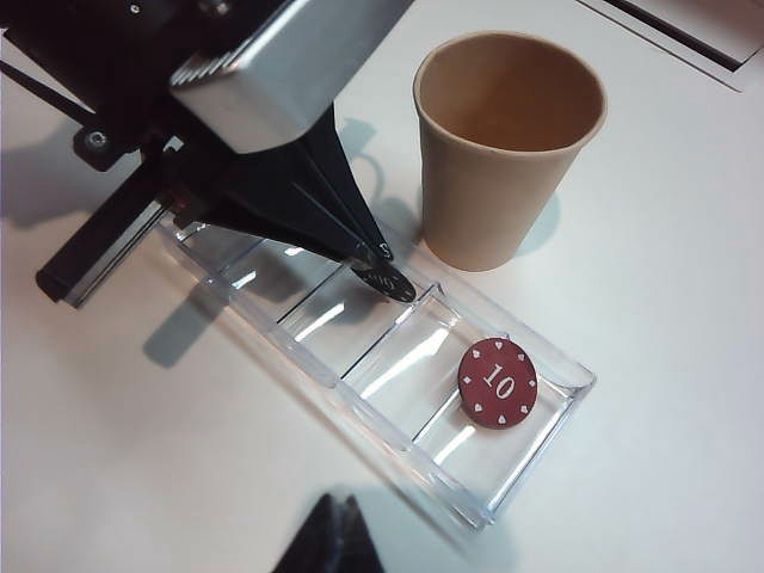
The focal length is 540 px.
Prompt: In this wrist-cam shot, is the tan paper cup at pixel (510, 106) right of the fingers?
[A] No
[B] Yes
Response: B

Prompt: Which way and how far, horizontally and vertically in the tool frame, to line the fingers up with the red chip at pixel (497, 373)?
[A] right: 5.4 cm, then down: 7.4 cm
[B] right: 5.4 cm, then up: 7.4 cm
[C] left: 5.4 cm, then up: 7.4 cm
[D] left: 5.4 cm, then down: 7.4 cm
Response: A

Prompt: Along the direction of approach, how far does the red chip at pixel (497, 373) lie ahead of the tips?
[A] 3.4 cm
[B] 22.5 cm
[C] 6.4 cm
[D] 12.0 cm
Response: D

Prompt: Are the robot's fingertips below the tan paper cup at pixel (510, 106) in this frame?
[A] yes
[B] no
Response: A

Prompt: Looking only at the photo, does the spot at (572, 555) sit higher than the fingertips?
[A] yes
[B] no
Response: B

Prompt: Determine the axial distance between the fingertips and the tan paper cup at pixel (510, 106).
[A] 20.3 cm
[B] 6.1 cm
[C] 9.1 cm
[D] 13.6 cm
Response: A

